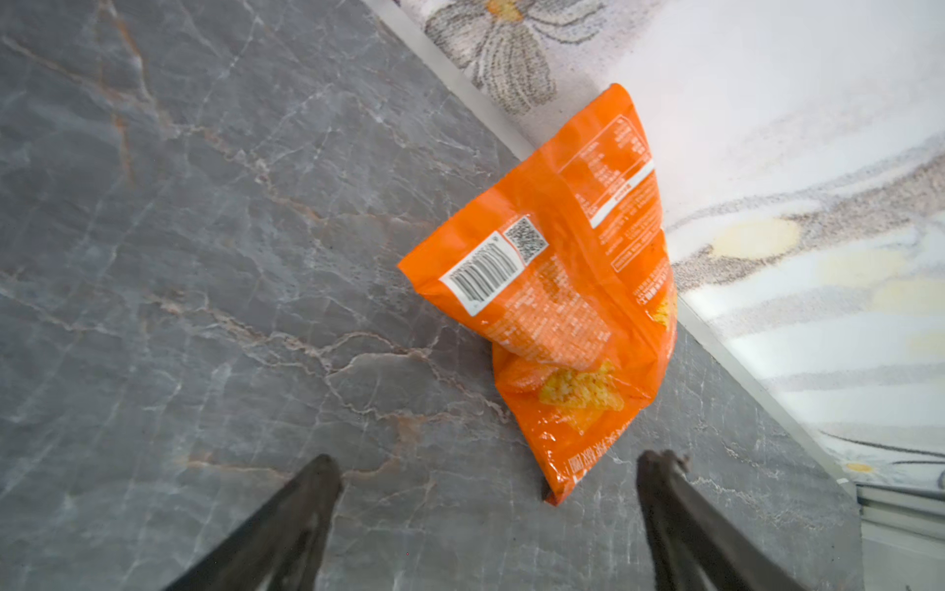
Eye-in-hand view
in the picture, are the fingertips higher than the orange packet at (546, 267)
no
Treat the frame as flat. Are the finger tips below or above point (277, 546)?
above
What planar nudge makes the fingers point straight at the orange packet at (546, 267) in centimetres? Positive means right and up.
2.5, 3.5
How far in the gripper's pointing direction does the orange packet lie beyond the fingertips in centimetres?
6.0
